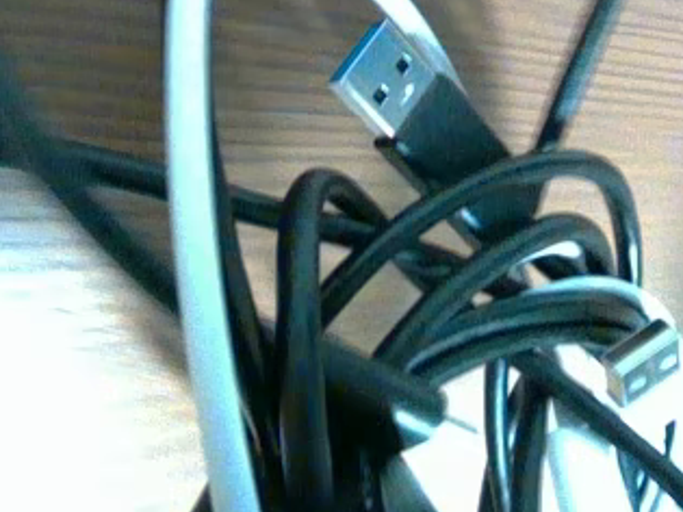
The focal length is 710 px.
(1) depth from camera for point (673, 259)
Answer in centimeters. Digits only.
Solution: 29.8
(2) depth from camera for point (328, 109)
Answer in centimeters. Digits only.
Solution: 14.7
(3) depth from camera for point (120, 448)
Answer in centimeters. Digits only.
Solution: 14.9
(4) depth from camera for point (640, 200)
Answer in centimeters. Digits only.
Solution: 25.7
(5) depth from camera for point (24, 313)
Answer in centimeters. Digits only.
Solution: 12.2
(6) depth from camera for point (295, 228)
Answer in centimeters. Digits only.
Solution: 9.1
(7) Where along the depth axis is point (5, 330), counting from the camera (centimeters)? Digits only.
Solution: 12.1
(8) Taking depth into account, what's the distance between point (640, 200) and point (295, 228) (centimeters)? Digits only.
Solution: 20.2
